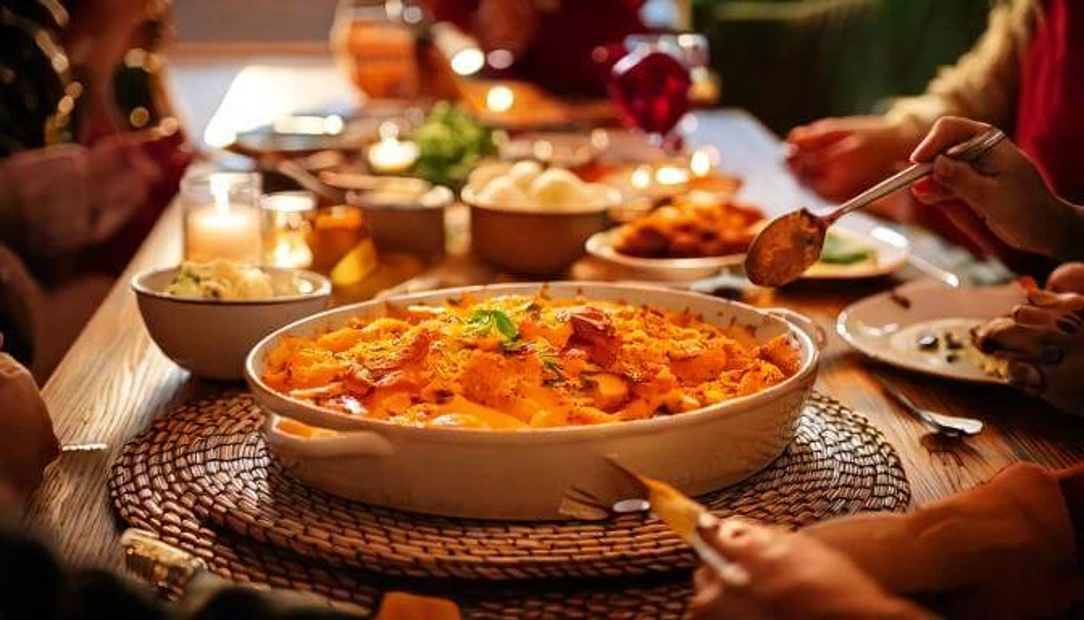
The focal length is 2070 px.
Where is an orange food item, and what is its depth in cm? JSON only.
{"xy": [525, 362], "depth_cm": 106.7}
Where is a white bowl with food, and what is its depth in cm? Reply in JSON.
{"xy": [531, 394], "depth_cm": 105.2}
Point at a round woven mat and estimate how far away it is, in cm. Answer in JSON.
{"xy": [329, 530], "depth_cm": 100.4}
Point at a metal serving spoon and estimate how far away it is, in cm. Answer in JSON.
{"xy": [810, 228], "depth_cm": 128.1}
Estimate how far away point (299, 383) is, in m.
1.093
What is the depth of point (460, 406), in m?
1.039
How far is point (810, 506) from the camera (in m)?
1.046
